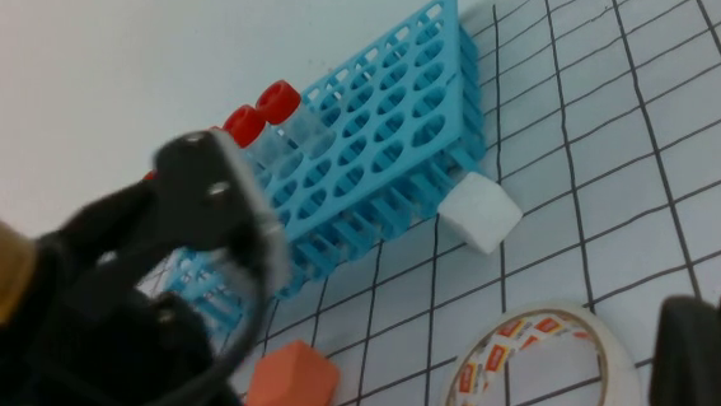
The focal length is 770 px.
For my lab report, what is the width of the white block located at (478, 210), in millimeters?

To grasp the white block located at (478, 210), the gripper must open about 36 mm.

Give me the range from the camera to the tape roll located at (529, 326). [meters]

From the viewpoint of this photo, the tape roll located at (529, 326) is 0.328 m away.

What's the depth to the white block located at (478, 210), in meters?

Relative to the camera, the white block located at (478, 210) sits at a depth of 0.386 m.

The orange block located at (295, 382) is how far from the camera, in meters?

The orange block located at (295, 382) appears at a camera distance of 0.376 m.

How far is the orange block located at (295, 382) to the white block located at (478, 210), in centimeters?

The Euclidean distance from the orange block located at (295, 382) to the white block located at (478, 210) measures 12.3 cm.

